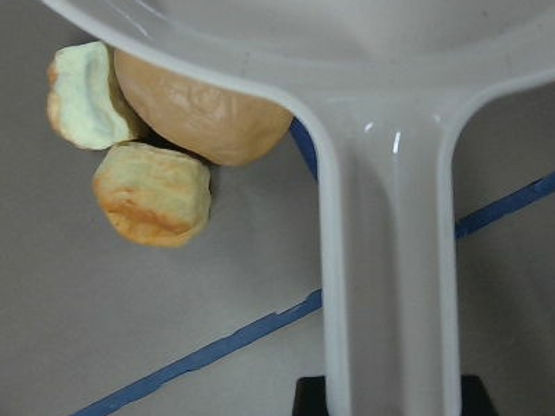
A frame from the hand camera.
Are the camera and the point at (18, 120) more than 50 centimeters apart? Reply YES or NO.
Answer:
NO
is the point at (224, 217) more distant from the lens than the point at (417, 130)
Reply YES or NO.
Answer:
YES
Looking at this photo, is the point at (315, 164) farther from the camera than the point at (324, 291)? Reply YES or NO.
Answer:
YES
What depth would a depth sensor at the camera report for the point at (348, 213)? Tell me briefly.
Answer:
Maybe 14.9 centimeters.
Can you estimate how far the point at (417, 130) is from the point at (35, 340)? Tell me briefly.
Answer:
Looks like 30.6 centimeters.
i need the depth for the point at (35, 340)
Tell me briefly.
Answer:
Around 38.7 centimeters.
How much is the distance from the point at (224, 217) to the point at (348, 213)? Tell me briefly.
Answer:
About 22.4 centimeters apart.
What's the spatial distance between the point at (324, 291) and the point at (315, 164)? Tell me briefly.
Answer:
About 21.0 centimeters, straight-line.
